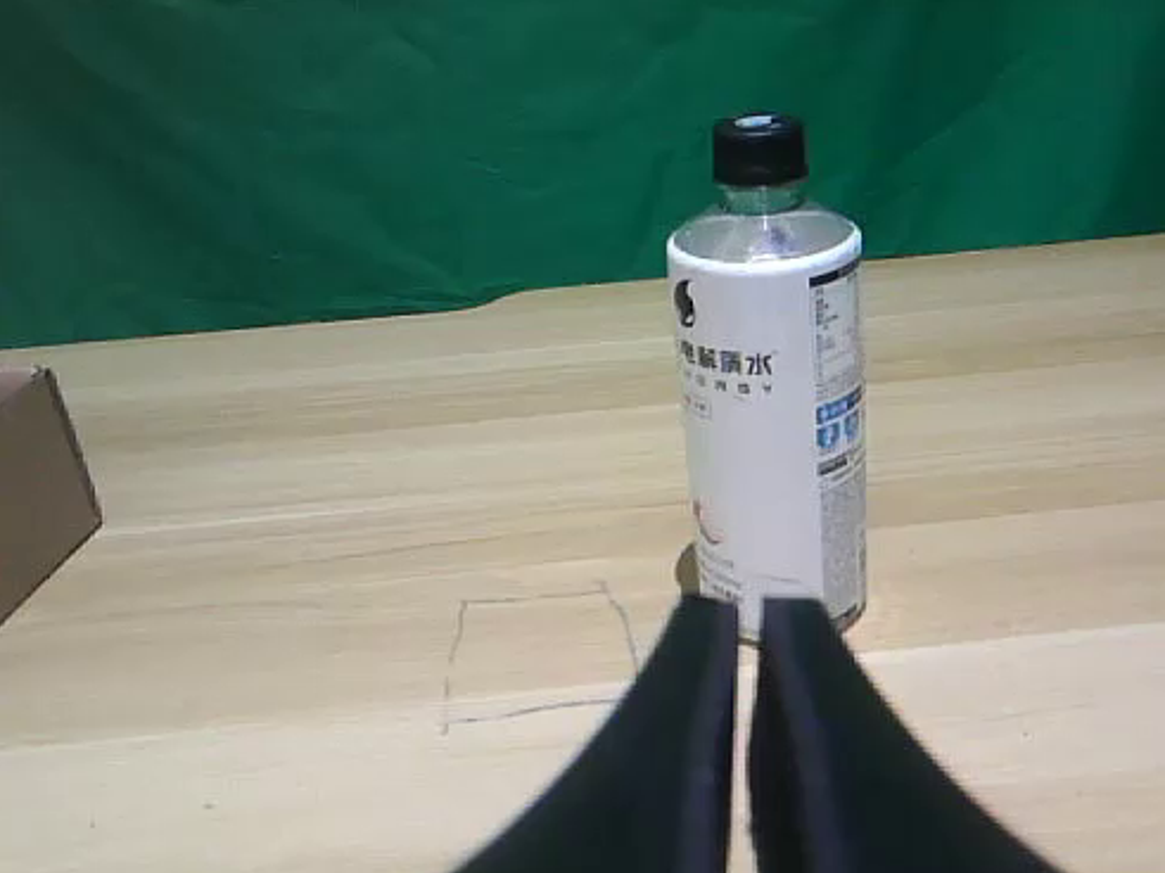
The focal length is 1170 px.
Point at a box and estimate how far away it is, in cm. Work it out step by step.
Pixel: (36, 482)
Opposite edges: (47, 371), (47, 580)
Apparent size = 580 - 371 = 209 px
Real size ≈ 8.9 cm
Distance = focal length × real size / apparent size = 1170 × 8.9 / 209 = 49.8 cm
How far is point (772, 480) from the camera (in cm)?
40.0
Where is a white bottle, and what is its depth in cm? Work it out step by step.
Pixel: (769, 385)
Opposite edges: (683, 379), (863, 373)
Apparent size = √((863 - 683)² + (379 - 373)²) = 180 px
Real size ≈ 6.2 cm
Distance = focal length × real size / apparent size = 1170 × 6.2 / 180 = 40.3 cm
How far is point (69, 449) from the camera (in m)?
0.520
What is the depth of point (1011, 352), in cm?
65.5
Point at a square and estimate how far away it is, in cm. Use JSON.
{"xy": [537, 653], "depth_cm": 44.0}
